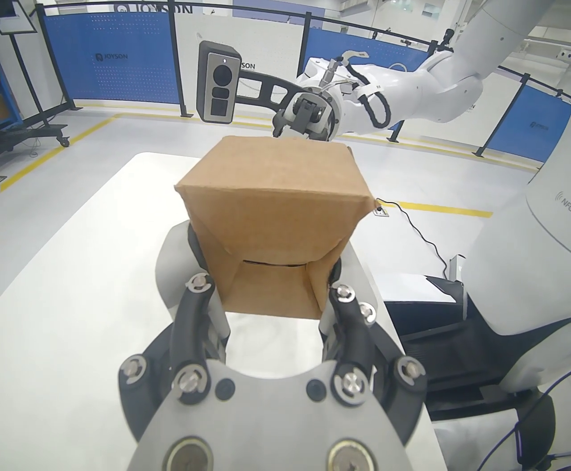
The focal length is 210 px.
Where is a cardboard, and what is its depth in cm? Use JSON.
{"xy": [274, 210], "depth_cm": 8.2}
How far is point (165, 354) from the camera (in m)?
0.078
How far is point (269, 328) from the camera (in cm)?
30.7
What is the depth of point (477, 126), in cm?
293.2
